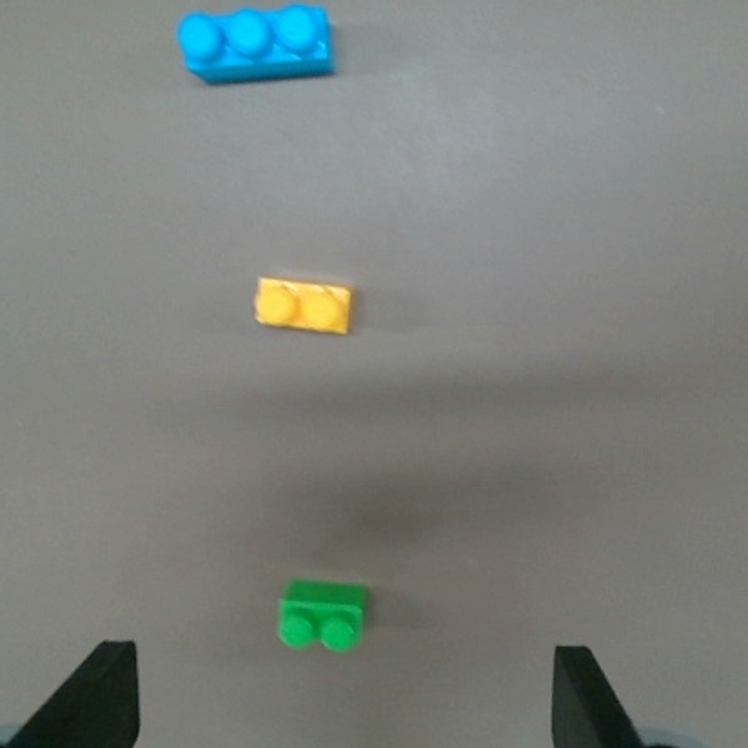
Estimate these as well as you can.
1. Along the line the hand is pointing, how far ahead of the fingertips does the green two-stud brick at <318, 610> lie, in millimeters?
362 millimeters
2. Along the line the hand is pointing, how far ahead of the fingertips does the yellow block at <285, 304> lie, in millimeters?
336 millimeters
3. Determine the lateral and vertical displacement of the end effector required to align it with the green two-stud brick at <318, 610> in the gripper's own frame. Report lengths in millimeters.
48 millimeters to the left, then 137 millimeters down
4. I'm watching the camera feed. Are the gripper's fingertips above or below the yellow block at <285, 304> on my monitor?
below
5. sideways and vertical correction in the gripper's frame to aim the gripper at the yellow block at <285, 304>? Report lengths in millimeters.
66 millimeters to the left, then 95 millimeters up
